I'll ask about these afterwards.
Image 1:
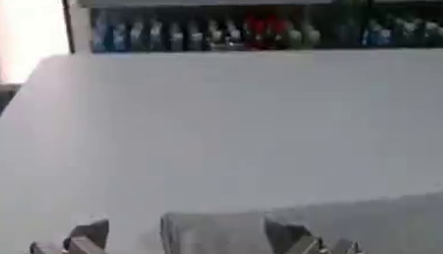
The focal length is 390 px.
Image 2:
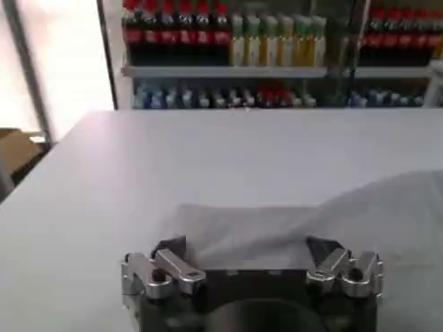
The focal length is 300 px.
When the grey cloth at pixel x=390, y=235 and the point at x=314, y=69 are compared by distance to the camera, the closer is the grey cloth at pixel x=390, y=235.
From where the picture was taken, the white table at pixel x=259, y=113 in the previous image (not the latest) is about 0.50 meters away.
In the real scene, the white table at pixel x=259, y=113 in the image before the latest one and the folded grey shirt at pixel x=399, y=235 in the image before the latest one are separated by 0.22 meters, point to point.
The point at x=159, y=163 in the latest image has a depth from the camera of 0.41 meters.
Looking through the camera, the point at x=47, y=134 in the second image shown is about 1.94 meters away.
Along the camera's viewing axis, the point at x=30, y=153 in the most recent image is 1.79 meters out.
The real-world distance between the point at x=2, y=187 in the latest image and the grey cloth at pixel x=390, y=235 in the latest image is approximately 1.13 meters.
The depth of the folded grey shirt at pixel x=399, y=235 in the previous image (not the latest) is 0.33 meters.
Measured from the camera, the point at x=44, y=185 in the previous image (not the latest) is 0.35 meters away.
